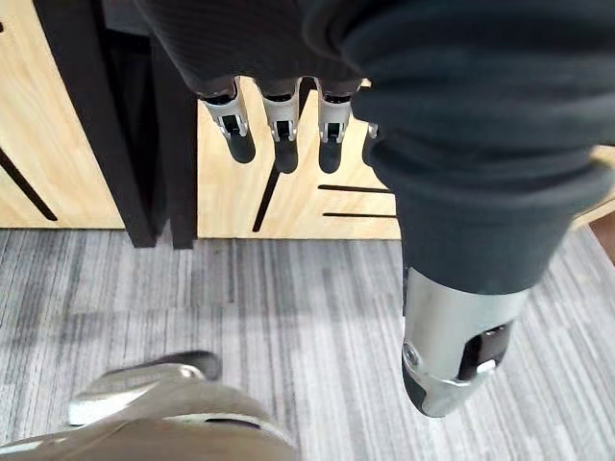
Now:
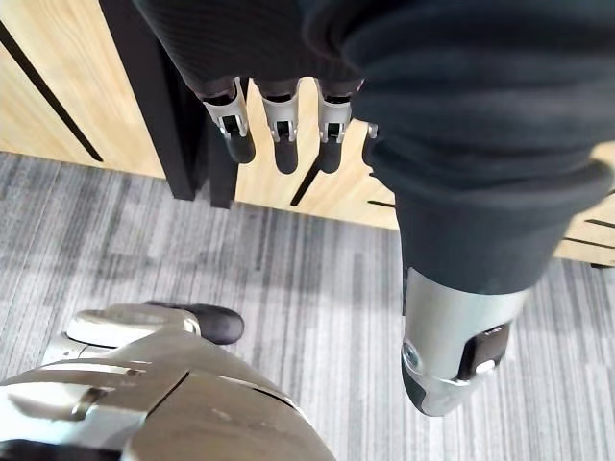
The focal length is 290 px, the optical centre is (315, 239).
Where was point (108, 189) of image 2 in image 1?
[62, 250]
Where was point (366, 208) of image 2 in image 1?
[323, 222]
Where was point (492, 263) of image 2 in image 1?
on the gripper
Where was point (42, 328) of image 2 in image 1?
[6, 410]
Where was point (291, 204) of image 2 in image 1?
[253, 230]
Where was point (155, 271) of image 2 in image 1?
[123, 324]
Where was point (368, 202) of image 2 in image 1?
[324, 215]
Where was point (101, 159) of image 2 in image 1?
[55, 218]
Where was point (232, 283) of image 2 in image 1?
[207, 321]
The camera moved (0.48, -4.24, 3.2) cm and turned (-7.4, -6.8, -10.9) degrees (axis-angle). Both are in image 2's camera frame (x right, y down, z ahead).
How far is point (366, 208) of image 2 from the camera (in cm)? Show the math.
In image 1: (323, 222)
Lens distortion: small
Without the rotation = (323, 222) rotated by (7.4, 6.8, 10.9) degrees = (365, 189)
Shift in y = 189 - 208 = -19 px
Pixels from centre = 189 - 239 = -50 px
Depth = (focal length × move down - pixels from centre × move ahead) / shift = (290 × (-4.24) - (-50) × 3.2) / (-19) = (-1229.6 - (-160)) / (-19) = -1069.6 / (-19) = 56.3 cm
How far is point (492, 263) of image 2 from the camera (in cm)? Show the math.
In image 1: it moves with the camera, so can't triangulate
Depth by eye ≈ 7.0 cm
